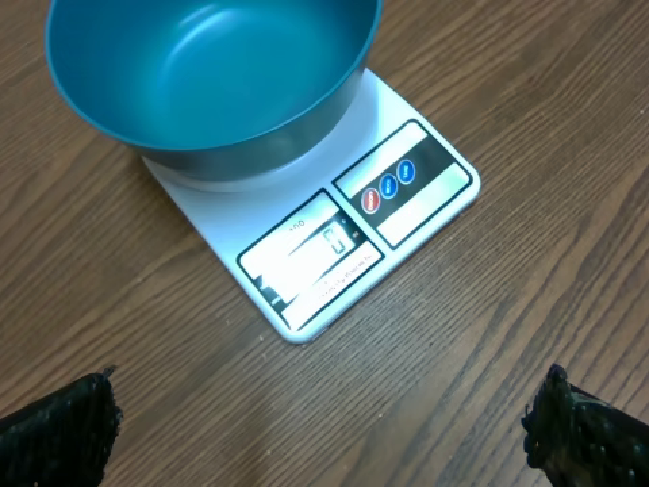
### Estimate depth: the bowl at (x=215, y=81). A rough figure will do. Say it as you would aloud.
Twenty-eight centimetres

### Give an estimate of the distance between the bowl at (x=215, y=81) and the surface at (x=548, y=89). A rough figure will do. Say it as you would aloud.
Twenty-two centimetres

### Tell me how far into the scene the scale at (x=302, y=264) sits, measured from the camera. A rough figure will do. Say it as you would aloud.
Twenty-five centimetres

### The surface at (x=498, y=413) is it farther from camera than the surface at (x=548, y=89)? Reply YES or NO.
NO

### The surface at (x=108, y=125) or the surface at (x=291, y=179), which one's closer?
The surface at (x=108, y=125)

